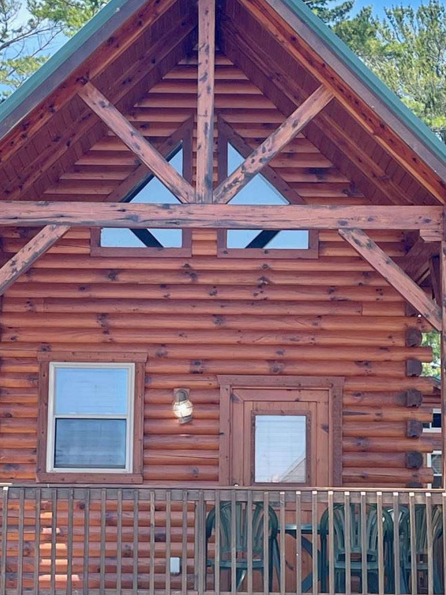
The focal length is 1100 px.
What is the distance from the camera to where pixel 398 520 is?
10033 mm

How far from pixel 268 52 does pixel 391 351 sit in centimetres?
367

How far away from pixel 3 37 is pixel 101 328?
2314 cm

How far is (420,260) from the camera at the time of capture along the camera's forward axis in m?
12.6

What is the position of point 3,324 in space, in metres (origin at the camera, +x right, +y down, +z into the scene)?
(-2.53, 0.31, 12.60)

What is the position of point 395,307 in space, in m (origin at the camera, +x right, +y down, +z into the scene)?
(2.01, 0.12, 12.79)

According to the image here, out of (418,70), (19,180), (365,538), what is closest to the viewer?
(365,538)

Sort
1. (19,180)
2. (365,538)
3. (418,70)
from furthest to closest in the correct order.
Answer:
1. (418,70)
2. (19,180)
3. (365,538)

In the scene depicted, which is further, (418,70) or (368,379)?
(418,70)

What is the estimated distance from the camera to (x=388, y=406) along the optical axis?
1261 centimetres

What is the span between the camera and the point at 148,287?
12.8 m

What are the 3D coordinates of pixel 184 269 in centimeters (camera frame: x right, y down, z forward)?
(-45, -33, 1280)

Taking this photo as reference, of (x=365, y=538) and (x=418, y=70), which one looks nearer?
(x=365, y=538)

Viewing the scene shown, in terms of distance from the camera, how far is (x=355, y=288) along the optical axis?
12.8m

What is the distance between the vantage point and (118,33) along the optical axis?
1057 cm

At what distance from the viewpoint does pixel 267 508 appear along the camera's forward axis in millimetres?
10031

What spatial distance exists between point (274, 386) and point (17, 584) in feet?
11.9

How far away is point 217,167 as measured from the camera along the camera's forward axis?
43.4ft

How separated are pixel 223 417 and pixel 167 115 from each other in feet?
12.1

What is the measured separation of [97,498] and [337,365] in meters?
3.17

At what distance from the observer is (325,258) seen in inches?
505

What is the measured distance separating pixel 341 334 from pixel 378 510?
10.2 ft
